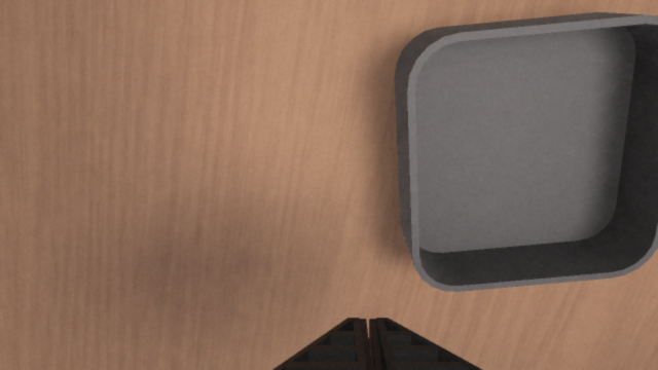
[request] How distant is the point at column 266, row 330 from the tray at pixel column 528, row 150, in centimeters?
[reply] roughly 14.8cm
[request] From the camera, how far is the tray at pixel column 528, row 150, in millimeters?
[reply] roughly 208mm
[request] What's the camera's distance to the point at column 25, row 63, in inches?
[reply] roughly 7.6in
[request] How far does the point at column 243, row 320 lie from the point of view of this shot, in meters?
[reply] roughly 0.240m
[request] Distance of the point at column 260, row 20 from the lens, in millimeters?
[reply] roughly 190mm
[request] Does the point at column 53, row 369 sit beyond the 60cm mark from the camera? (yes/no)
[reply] no
